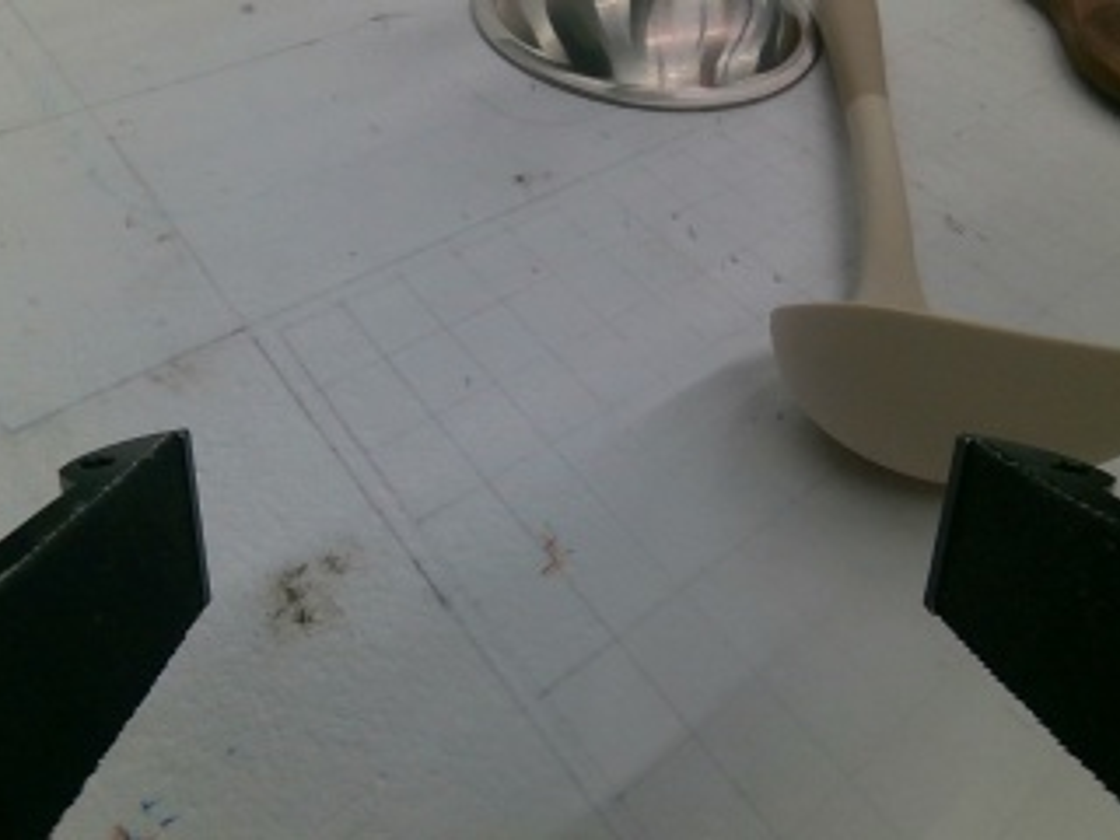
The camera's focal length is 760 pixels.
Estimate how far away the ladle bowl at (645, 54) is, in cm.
31.1
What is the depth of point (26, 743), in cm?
6.1
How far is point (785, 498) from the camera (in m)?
0.19
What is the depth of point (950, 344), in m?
0.15
